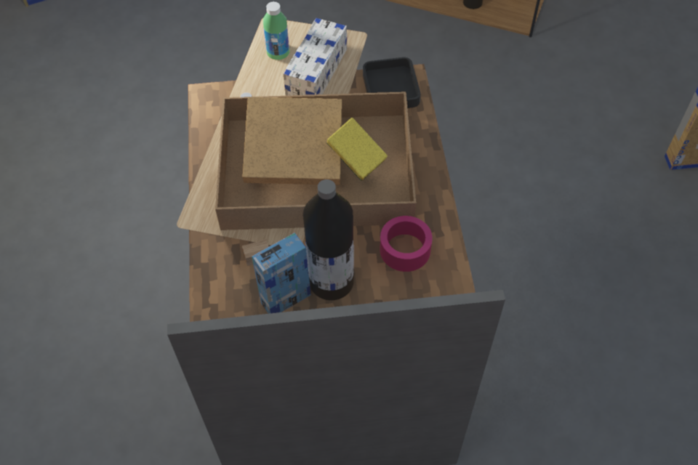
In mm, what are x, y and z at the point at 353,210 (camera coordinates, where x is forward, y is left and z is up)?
(1686, -9, 45)

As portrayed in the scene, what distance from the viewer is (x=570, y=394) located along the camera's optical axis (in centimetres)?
226.4

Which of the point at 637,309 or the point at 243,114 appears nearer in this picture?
the point at 243,114

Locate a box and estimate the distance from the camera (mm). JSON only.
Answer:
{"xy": [282, 274], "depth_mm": 1518}

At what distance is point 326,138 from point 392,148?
0.171 metres

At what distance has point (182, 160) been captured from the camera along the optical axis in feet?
8.942

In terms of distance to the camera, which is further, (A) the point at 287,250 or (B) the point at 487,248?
(B) the point at 487,248

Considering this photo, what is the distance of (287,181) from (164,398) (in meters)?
0.859

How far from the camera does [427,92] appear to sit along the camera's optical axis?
76.30 inches

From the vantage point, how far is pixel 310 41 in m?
1.932

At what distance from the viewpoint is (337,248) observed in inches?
58.52

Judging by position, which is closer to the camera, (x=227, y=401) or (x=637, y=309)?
(x=227, y=401)

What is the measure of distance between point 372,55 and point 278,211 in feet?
4.747

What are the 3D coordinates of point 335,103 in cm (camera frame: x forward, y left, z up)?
(177.7, 2.8, 27.3)

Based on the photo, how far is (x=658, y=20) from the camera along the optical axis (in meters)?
3.068

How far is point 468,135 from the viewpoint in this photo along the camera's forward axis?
2773mm

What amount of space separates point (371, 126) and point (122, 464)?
3.584 ft

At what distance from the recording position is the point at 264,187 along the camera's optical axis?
1.786m

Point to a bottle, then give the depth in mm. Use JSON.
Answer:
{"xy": [275, 33], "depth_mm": 1930}
